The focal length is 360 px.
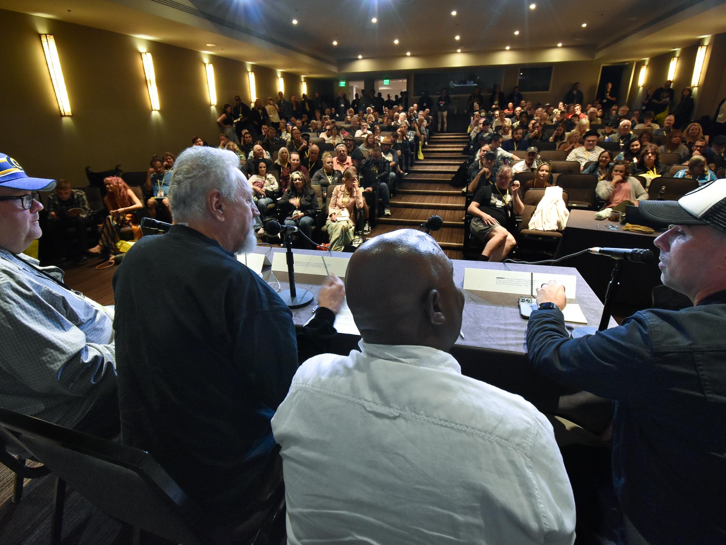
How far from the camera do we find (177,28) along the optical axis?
22.1 feet

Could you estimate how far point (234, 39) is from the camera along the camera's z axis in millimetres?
8205

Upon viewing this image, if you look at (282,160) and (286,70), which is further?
(286,70)

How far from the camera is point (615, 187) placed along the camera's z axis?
410cm

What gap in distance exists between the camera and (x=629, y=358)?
81cm

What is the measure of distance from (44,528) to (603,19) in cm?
1328

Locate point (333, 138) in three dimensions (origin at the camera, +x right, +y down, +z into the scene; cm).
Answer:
(-65, -285, 764)

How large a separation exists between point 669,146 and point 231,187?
7.38 m

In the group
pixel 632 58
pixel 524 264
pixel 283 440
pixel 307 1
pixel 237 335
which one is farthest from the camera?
pixel 632 58

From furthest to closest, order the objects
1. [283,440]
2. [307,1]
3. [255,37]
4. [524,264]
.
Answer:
[255,37] > [307,1] > [524,264] > [283,440]

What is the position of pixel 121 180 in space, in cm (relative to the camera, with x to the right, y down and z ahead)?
(-331, -126, 481)

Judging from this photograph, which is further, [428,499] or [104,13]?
[104,13]

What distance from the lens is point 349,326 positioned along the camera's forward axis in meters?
1.47

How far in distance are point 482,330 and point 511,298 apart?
342mm

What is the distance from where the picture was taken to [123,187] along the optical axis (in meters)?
4.75

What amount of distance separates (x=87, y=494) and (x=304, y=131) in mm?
11034

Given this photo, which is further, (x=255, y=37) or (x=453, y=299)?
(x=255, y=37)

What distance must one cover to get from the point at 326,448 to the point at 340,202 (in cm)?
376

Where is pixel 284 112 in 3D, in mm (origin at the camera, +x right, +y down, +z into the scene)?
(-2634, -5297, 11817)

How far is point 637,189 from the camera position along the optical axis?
4075 mm

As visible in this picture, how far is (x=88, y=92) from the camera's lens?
20.6 feet

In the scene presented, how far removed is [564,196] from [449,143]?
6.21m

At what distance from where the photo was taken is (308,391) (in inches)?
22.9
